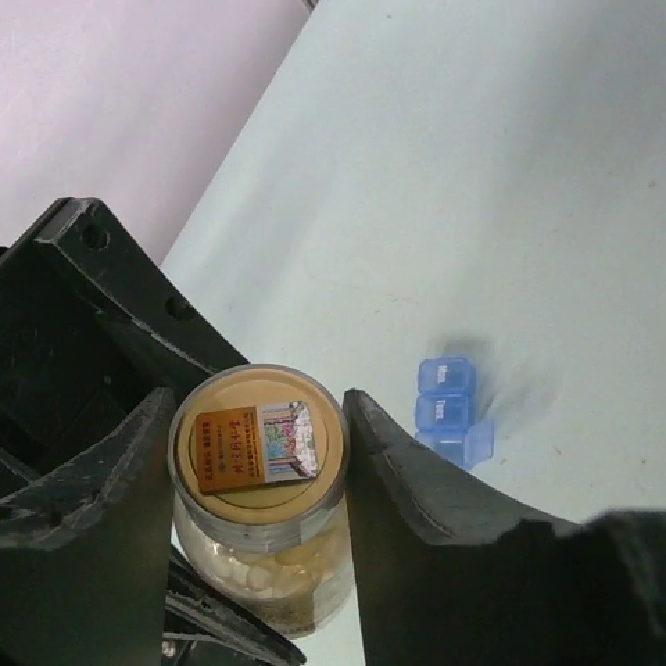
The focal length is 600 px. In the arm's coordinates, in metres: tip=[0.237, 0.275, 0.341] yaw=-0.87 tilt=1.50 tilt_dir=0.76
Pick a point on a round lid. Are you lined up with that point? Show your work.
Round lid: at (250, 385)
Where the gripper would land if lowered straight down: (591, 597)
Gap right in the image: about 0.010 m, ignoring height (the point only appears left of the landing spot because of the viewpoint)
Gap up in the image: about -0.006 m, ignoring height (the point only appears above the landing spot because of the viewpoint)
Image right, in the arm's axes = (cos(yaw), sin(yaw)) = (cos(-0.87), sin(-0.87)) = (0.645, -0.764)
Image up, in the arm's axes = (-sin(yaw), cos(yaw)) = (0.764, 0.645)
Move = gap right * image right + gap up * image up = 0.010 * (0.645, -0.764) + (-0.006) * (0.764, 0.645) = (0.002, -0.012) m
New position = tip + move = (0.237, 0.275) + (0.002, -0.012) = (0.239, 0.263) m
Distance to move = sqrt(0.002^2 + (-0.012)^2) = 0.012 m
Lined up (within 0.02 m)? 0.012 < 0.02, so yes
